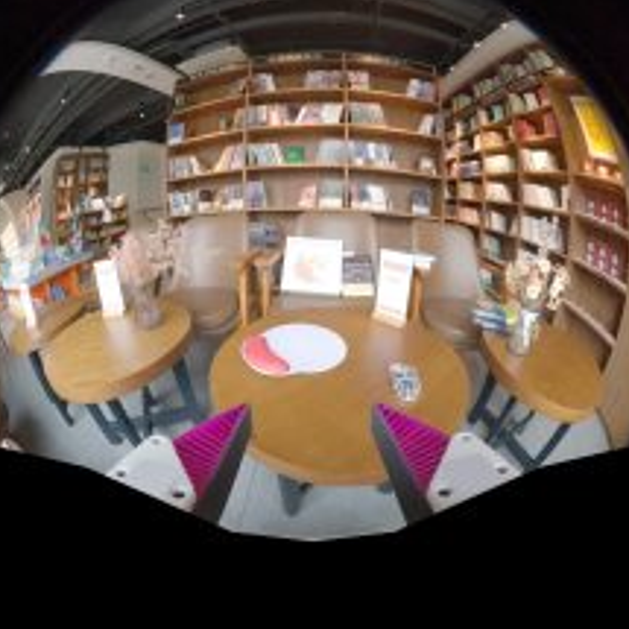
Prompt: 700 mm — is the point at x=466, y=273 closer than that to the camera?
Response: nope

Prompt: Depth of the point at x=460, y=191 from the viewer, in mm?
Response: It's about 3179 mm away.

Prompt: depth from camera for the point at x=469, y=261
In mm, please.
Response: It's about 1294 mm away.

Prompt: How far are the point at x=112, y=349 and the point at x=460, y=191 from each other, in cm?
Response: They're about 437.8 cm apart.

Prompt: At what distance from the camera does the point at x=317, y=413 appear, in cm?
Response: 44.1 cm, roughly.

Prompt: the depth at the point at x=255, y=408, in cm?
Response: 44.6 cm.

